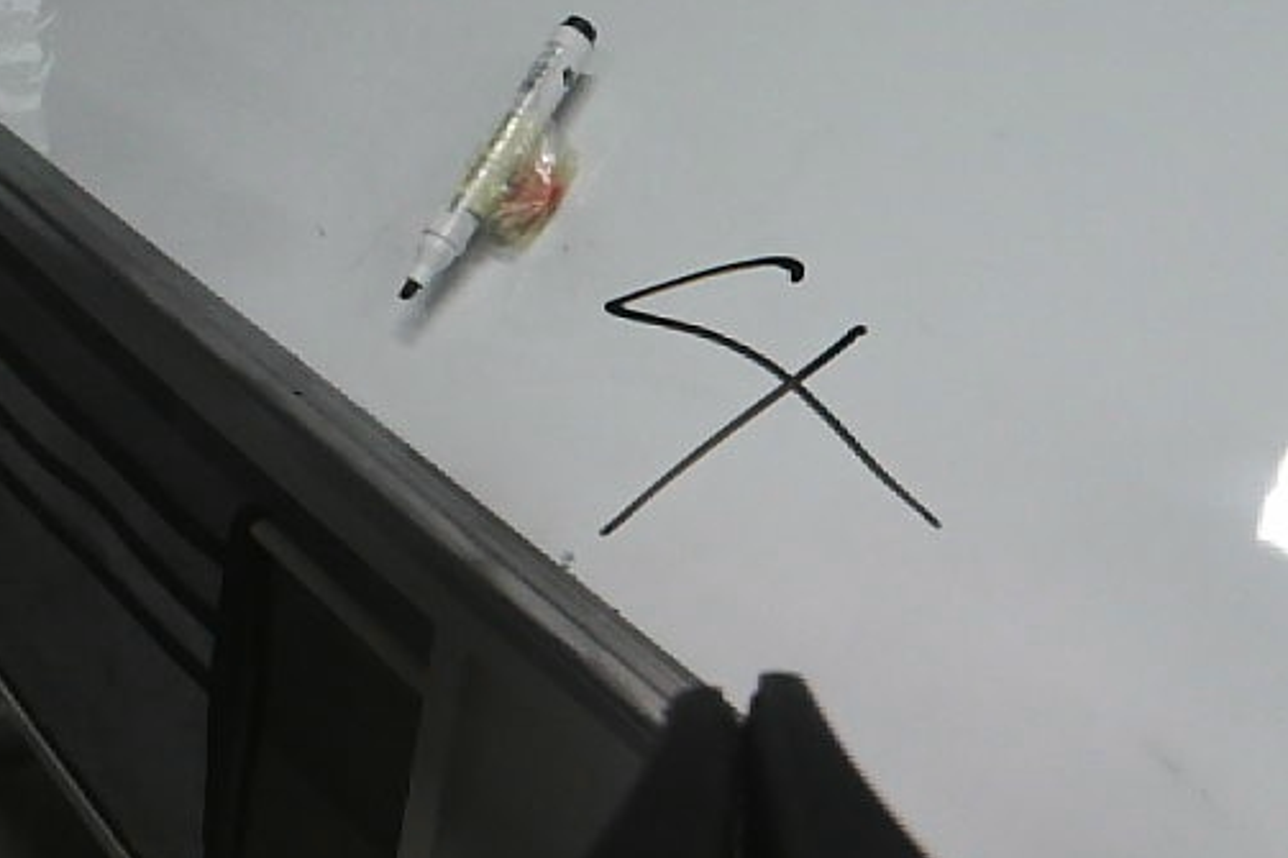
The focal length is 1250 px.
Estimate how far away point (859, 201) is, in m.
0.430
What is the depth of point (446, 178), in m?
0.495
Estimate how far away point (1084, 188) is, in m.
0.404
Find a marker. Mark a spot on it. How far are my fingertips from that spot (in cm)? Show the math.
Where the fingertips would meet: at (755, 774), depth ≈ 11.7 cm
Marker: at (551, 75), depth ≈ 47.6 cm
Forward = object depth - fingertip depth = 47.6 - 11.7 = 35.9 cm
Right of the fingertips ≈ -7.5 cm
Down from the fingertips ≈ -16.8 cm
Total distance = √(forward² + right² + down²) = √(35.9² + (-7.5)² + (-16.8)²) = 40.3 cm
